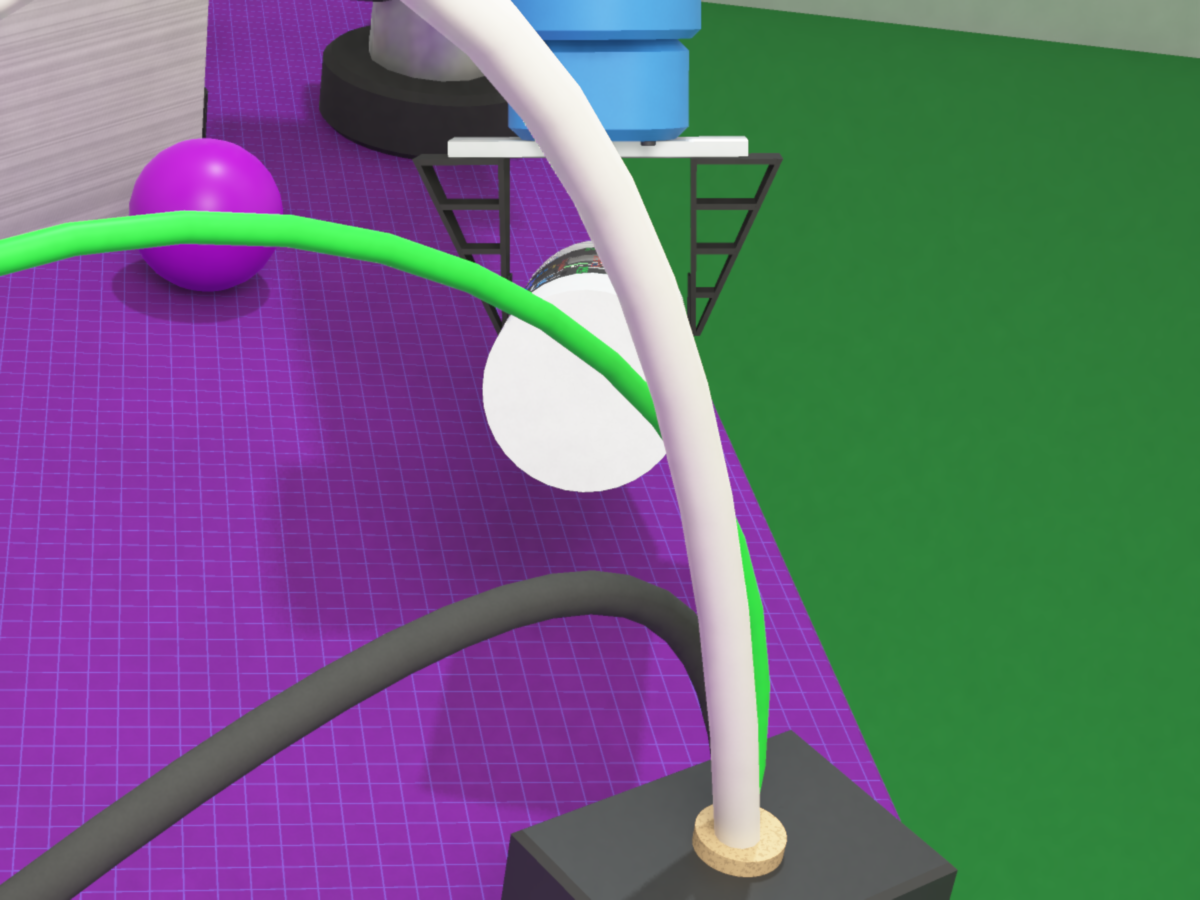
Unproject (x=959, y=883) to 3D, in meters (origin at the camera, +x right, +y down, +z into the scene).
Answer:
(0.343, 0.414, 2.100)

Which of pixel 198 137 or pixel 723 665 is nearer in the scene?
pixel 723 665

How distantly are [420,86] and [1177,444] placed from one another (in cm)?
208.6

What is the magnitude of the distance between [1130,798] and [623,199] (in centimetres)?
195.9

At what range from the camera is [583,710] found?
706 mm

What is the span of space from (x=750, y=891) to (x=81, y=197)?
51.1 centimetres

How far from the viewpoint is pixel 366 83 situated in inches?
42.11

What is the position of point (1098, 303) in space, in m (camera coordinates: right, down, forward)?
(0.755, -0.222, 3.335)

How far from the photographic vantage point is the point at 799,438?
283.3 cm

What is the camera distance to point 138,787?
1.411 ft

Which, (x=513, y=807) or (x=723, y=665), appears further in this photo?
(x=513, y=807)

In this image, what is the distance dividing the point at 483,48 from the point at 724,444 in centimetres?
50.4

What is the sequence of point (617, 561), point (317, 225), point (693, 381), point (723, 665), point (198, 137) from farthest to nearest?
1. point (198, 137)
2. point (617, 561)
3. point (723, 665)
4. point (693, 381)
5. point (317, 225)

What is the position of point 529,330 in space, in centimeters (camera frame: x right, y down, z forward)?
(-2.1, -3.5, 64.0)

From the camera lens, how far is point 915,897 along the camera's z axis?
1.886 feet

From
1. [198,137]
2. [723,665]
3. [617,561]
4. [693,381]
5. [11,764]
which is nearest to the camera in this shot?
[693,381]

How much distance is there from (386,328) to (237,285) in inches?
2.74

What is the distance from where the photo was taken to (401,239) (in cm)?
42.5

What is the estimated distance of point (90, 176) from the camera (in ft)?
3.09

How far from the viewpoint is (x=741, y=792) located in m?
0.55

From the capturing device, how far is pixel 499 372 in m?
0.64

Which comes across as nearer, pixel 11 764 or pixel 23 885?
pixel 23 885

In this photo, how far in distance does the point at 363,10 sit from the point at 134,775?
706 mm
